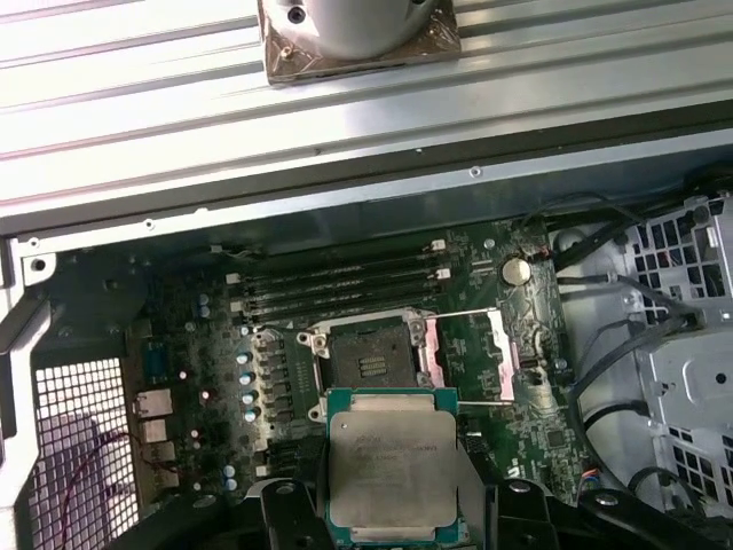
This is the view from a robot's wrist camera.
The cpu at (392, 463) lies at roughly 15.2 cm from the camera.
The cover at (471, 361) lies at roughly 32.9 cm from the camera.
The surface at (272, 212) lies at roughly 18.9 cm from the camera.
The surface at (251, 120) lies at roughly 37.0 cm from the camera.
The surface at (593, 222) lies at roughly 34.9 cm from the camera.
